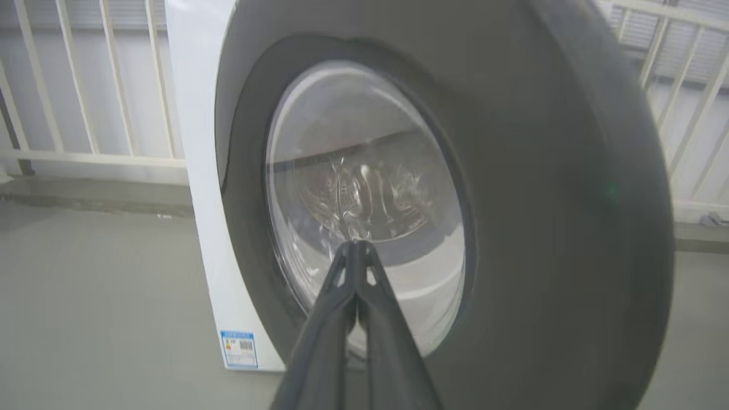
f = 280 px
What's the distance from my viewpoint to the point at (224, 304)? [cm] The z-distance from the camera to the point at (224, 304) is 51.8 cm.
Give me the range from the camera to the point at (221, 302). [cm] Along the camera's viewing axis, the point at (221, 302) is 51.8 cm out.
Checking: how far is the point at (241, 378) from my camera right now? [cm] The distance between the lens and the point at (241, 378) is 59.1 cm.
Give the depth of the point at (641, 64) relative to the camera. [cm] The point at (641, 64) lies at roughly 101.8 cm from the camera.
